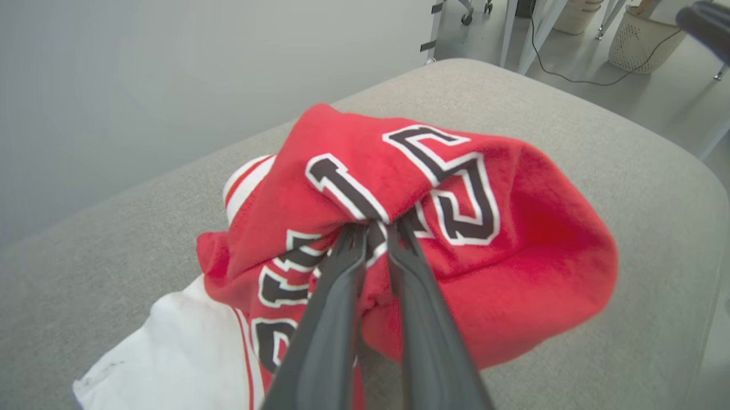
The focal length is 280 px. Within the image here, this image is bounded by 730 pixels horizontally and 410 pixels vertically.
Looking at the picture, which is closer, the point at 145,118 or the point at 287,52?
the point at 145,118

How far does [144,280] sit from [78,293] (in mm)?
50

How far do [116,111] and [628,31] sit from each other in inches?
84.05

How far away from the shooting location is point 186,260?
0.756 feet

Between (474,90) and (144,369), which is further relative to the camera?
(474,90)

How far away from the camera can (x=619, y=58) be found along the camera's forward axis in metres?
1.48

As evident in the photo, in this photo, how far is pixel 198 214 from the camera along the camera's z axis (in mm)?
266

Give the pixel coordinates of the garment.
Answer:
(512, 256)

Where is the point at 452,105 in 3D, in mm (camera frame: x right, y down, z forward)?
(144, -148, 452)

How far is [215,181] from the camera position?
11.96 inches

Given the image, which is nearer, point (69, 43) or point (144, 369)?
point (144, 369)

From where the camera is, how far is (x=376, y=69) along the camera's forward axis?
2.237 feet

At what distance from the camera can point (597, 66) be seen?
4.922 feet

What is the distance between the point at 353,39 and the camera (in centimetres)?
59.2

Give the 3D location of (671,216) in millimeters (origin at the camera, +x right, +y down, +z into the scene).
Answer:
(366, 25, 312)

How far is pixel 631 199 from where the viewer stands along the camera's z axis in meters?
0.33

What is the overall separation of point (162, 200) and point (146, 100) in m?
0.27

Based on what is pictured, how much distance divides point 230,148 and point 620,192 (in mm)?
490
